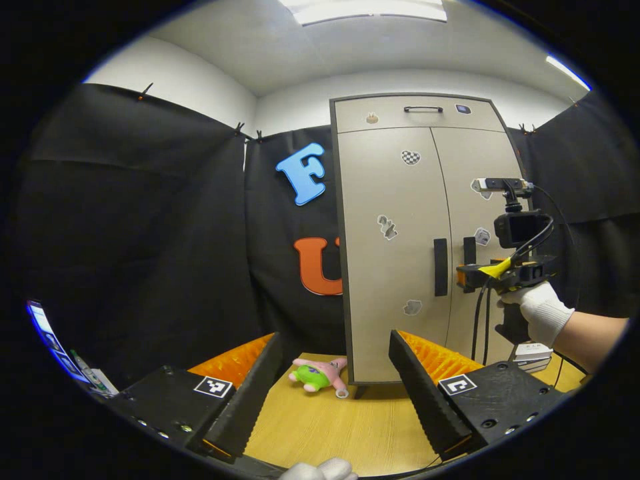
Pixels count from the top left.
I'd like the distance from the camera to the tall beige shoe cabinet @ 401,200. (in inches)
I'd estimate 17.8 in.
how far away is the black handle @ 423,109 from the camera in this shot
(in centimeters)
Somewhere near 42.9 cm.
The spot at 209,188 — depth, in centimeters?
Depth: 86.7 cm.
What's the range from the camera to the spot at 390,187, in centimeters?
45.8 cm.
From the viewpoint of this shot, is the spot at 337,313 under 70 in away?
Yes.
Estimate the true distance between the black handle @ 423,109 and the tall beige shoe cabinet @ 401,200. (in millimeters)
approx 321 mm
